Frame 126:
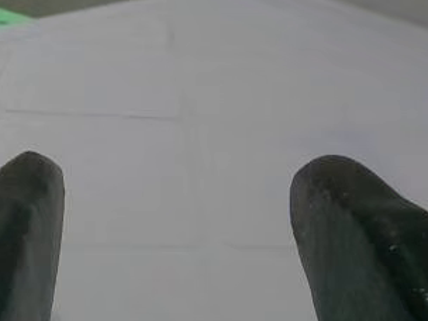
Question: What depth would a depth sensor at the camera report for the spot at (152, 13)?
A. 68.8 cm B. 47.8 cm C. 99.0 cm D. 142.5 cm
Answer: B

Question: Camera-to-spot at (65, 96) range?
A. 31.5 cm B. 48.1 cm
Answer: A

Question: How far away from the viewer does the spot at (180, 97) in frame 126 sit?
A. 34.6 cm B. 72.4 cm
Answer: A

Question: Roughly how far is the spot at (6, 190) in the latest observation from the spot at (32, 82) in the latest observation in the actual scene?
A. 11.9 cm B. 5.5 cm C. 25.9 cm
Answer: C

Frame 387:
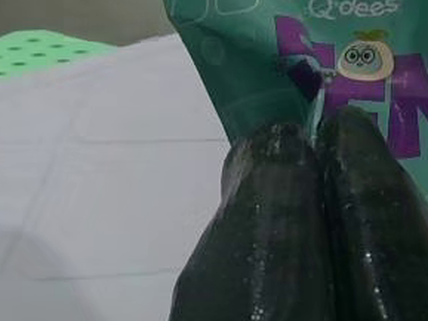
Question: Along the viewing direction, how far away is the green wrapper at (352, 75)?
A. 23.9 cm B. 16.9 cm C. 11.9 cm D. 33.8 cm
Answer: C

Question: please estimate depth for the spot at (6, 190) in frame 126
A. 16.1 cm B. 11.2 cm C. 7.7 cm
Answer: C

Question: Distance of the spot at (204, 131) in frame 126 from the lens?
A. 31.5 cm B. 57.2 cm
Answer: A

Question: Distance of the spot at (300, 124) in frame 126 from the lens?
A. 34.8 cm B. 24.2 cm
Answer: A

